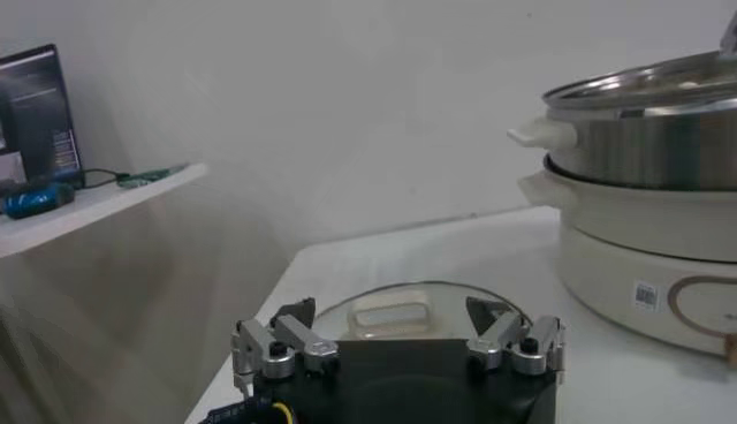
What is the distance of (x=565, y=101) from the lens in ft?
1.095

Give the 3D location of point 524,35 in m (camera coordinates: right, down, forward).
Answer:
(0.257, -0.301, 0.621)

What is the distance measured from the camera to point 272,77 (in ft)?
2.281

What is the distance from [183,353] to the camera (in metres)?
0.937

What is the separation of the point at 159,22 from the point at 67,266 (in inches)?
24.13

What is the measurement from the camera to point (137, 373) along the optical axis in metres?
0.979

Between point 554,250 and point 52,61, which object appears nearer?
point 554,250

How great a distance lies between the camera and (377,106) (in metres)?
0.689

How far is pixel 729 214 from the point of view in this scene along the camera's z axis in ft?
0.848

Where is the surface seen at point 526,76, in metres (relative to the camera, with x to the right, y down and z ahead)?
(0.268, -0.240, 0.641)

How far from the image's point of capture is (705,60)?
43.4cm

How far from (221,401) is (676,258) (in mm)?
429

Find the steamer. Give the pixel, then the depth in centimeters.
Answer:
[656, 232], 29.4 centimeters

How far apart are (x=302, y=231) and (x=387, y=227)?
0.177 metres

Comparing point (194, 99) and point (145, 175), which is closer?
point (145, 175)

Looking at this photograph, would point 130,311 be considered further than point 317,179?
Yes

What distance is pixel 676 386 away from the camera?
0.287m

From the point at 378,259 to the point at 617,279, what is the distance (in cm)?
36.5
